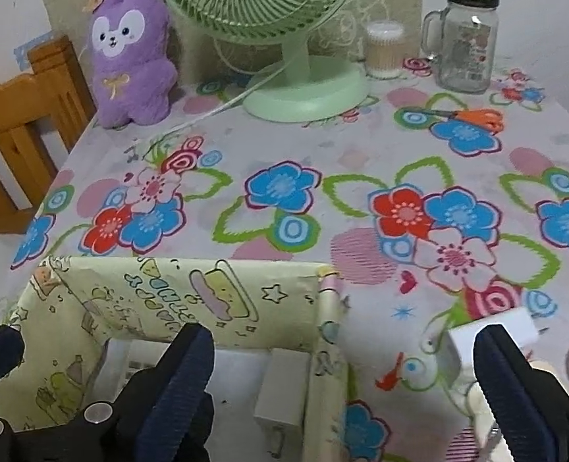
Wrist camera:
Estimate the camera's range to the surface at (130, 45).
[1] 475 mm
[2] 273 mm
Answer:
1
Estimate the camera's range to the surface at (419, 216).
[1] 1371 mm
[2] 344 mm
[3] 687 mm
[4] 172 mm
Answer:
2
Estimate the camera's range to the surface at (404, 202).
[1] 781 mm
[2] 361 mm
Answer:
2
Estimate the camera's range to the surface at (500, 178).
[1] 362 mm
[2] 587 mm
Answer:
1
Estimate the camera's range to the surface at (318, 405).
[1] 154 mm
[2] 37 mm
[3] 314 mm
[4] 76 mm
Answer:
1
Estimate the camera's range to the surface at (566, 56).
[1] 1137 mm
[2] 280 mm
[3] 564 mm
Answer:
3
